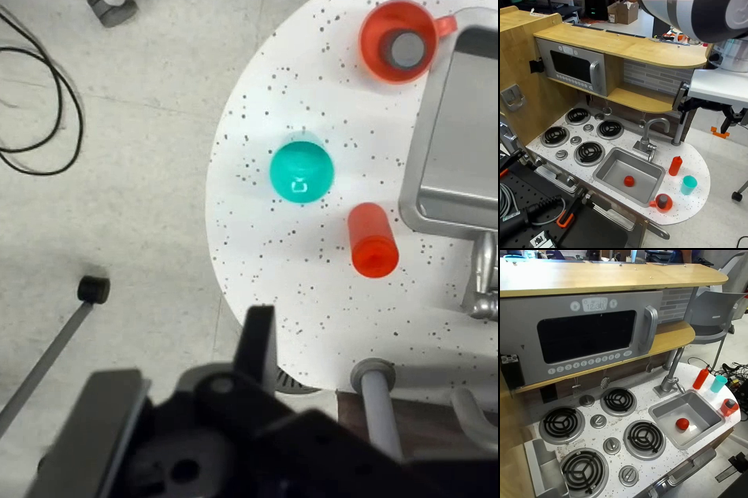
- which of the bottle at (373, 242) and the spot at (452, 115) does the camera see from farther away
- the spot at (452, 115)
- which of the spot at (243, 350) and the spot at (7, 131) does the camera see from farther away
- the spot at (7, 131)
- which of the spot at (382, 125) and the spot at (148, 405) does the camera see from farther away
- the spot at (382, 125)
